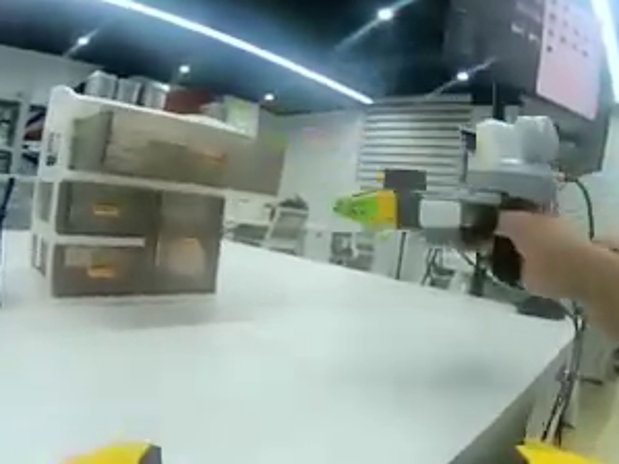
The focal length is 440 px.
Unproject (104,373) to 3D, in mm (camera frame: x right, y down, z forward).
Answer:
(-149, 100, 278)

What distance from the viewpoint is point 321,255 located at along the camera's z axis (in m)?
4.527

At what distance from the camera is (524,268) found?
1.110 ft

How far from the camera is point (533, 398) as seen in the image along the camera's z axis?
37.4 cm

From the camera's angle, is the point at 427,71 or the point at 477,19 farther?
the point at 427,71

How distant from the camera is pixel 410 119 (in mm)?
5489

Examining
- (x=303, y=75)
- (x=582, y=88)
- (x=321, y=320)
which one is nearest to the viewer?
(x=321, y=320)

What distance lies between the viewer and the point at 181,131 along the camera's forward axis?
0.403 metres

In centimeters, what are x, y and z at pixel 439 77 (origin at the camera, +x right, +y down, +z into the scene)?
(152.2, -183.8, 479.1)

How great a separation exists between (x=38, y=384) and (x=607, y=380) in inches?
128.91

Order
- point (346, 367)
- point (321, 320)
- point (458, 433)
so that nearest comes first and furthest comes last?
point (458, 433), point (346, 367), point (321, 320)

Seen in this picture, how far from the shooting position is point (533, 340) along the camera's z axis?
531 mm

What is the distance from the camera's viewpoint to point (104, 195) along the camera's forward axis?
44.5 centimetres

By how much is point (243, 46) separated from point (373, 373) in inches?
175.44

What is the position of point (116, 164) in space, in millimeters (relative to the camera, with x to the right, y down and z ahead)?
(-171, -60, 358)

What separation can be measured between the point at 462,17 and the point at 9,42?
17.656ft

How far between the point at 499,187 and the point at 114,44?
211.27 inches

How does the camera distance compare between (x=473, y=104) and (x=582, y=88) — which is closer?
(x=582, y=88)

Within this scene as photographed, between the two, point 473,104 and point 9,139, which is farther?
point 473,104

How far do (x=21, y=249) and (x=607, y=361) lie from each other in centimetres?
314.8

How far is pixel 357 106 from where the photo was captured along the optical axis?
19.244ft

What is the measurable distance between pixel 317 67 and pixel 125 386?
515.4cm

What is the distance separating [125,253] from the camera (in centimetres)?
47.1
